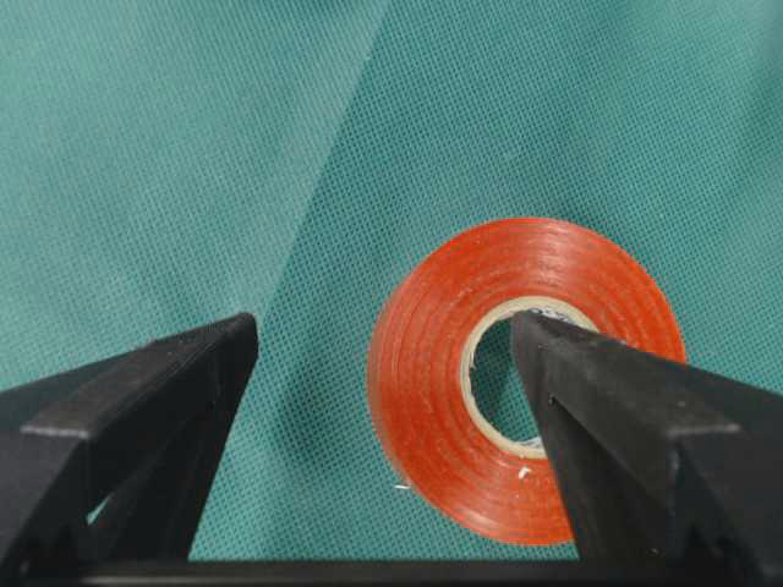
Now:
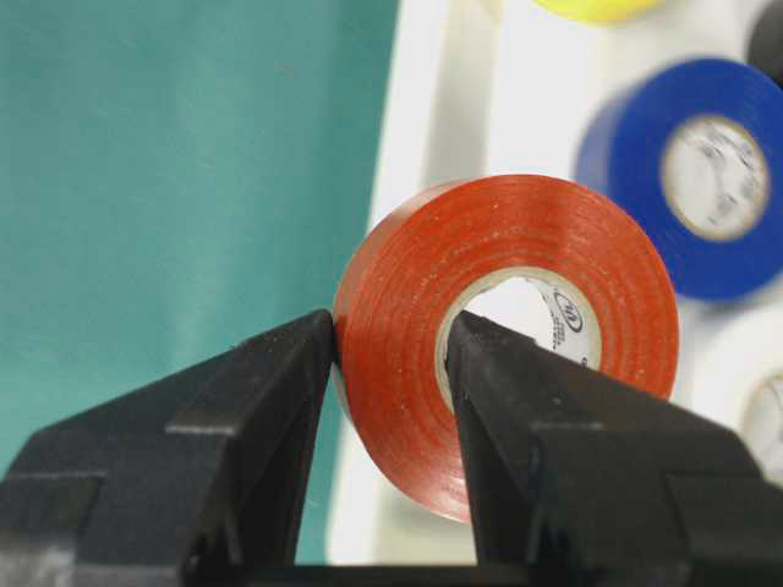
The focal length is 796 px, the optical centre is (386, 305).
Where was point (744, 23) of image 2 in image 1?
out of view
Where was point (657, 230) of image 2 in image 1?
out of view
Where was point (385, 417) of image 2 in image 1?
moved
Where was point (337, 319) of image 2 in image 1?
moved
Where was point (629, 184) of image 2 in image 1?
out of view
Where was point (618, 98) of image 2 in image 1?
out of view
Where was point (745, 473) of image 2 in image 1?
on the gripper
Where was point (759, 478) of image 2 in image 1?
on the gripper
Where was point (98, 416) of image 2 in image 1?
on the gripper
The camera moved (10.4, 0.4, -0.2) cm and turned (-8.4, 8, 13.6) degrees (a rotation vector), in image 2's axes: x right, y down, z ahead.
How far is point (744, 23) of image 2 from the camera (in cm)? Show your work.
In image 1: out of view, so can't triangulate
Estimated depth ≈ 26.5 cm
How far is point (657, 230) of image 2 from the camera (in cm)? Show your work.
In image 1: out of view, so can't triangulate
Estimated depth ≈ 22.9 cm
